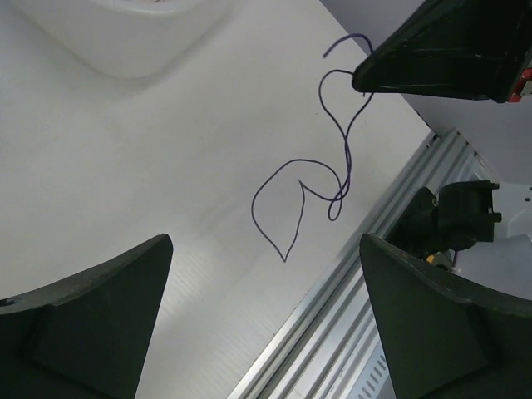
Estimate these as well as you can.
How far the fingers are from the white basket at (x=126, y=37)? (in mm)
About 317 millimetres from the white basket.

